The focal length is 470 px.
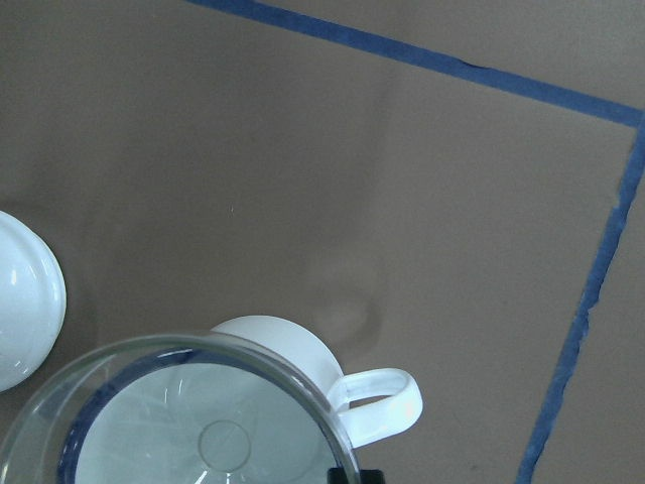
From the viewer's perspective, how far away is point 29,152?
0.265 m

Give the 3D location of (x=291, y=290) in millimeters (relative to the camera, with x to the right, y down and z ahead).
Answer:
(-17, 26, 258)

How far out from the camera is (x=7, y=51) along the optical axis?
264 millimetres

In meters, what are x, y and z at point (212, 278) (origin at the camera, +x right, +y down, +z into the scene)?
(-0.061, 0.019, 0.261)

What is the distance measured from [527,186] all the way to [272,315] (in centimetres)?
15.3

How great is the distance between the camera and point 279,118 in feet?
0.832

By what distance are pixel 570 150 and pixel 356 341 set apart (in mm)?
151

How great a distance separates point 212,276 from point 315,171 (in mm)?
82

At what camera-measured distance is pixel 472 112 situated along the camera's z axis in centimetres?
24.5

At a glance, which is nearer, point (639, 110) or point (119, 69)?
point (639, 110)

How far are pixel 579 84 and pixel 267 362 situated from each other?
0.684ft

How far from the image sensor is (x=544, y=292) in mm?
247

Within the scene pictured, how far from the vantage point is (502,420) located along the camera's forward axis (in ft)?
0.829

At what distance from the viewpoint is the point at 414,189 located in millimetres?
250

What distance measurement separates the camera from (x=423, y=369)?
254mm

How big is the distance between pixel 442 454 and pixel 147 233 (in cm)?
20.4

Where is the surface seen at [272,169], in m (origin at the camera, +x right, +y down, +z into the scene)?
(-0.027, -0.040, 0.255)

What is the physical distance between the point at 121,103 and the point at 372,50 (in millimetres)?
141

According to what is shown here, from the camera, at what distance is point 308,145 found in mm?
253
